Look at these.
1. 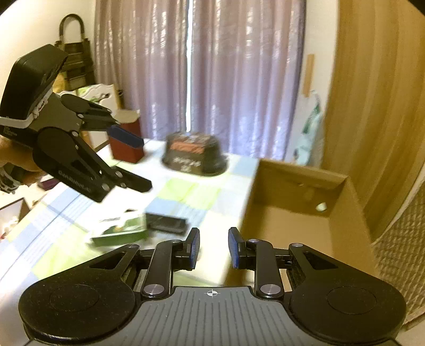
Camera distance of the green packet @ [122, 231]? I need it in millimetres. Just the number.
335

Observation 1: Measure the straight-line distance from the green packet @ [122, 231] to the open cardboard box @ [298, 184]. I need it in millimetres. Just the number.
375

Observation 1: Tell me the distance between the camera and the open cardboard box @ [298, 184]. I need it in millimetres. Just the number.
412

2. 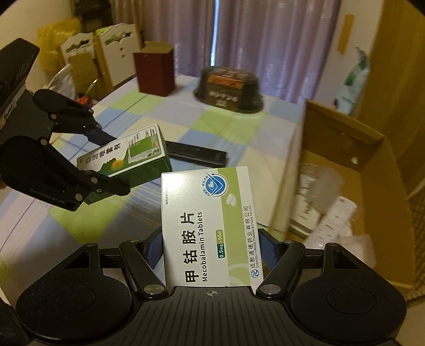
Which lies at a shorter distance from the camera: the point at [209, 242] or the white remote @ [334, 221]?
point at [209, 242]

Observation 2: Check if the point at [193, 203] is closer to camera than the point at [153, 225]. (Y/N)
Y.

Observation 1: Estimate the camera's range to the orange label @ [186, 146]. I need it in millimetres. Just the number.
548

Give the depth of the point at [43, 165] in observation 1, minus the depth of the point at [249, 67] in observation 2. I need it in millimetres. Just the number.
-1185

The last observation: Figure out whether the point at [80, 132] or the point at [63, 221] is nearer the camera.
point at [80, 132]

